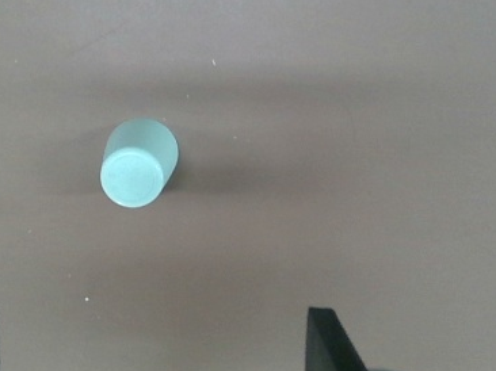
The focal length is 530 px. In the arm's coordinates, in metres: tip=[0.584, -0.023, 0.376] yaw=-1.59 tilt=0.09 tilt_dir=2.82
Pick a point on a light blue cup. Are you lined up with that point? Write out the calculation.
Light blue cup: at (141, 153)
Spot straight below the gripper: (187, 112)
Gap right in the picture ≈ -0.038 m
Gap up in the picture ≈ -0.022 m
Picture right, in the arm's axes = (cos(yaw), sin(yaw)) = (cos(-1.59), sin(-1.59)) = (-0.019, -1.000)
Picture up, in the arm's axes = (-sin(yaw), cos(yaw)) = (1.000, -0.019)
Move = gap right × picture right + gap up × picture up = -0.038 × (-0.019, -1.000) + (-0.022) × (1.000, -0.019) = (-0.021, 0.038) m
Goal = tip + move = (0.584, -0.023) + (-0.021, 0.038) = (0.563, 0.015) m
Length of the move = √((-0.021)² + 0.038²) = 0.043 m
Lined up (within 0.02 m)? 0.043 ≥ 0.02, so no
